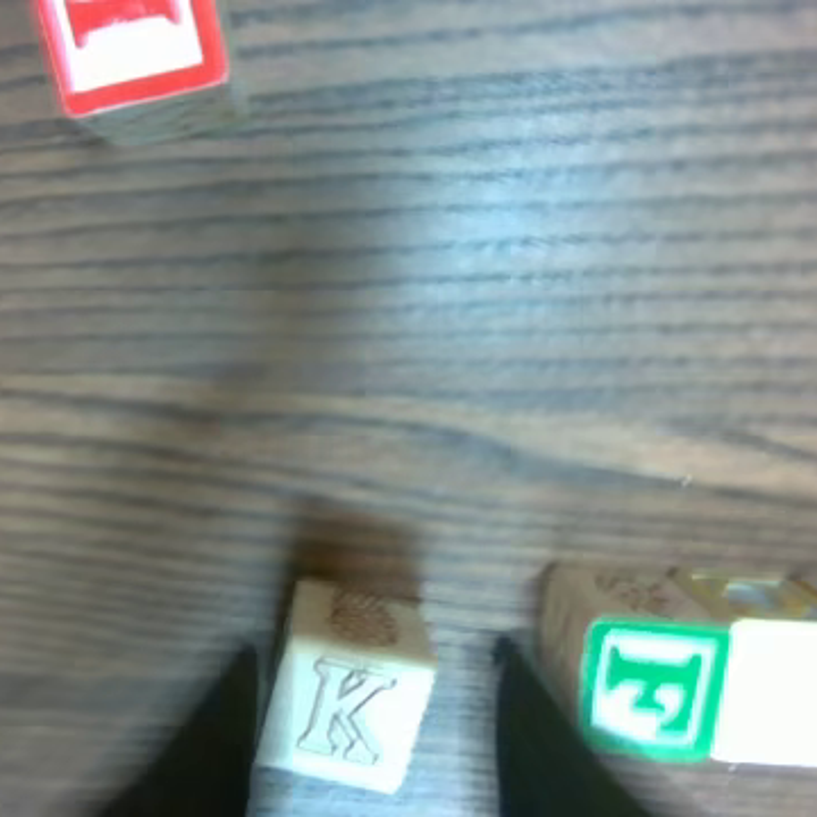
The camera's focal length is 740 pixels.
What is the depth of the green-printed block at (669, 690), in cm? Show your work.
True size ≈ 2.9 cm
Endpoints: (583, 679), (720, 697)
Size in pixels = √((720 − 583)² + (697 − 679)²) = 138 px
Depth = focal length × true size ÷ size in pixels = 740 × 2.9 ÷ 138 = 15.6 cm
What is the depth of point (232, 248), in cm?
16.1
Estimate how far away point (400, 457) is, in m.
0.17
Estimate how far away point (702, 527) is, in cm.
17.4
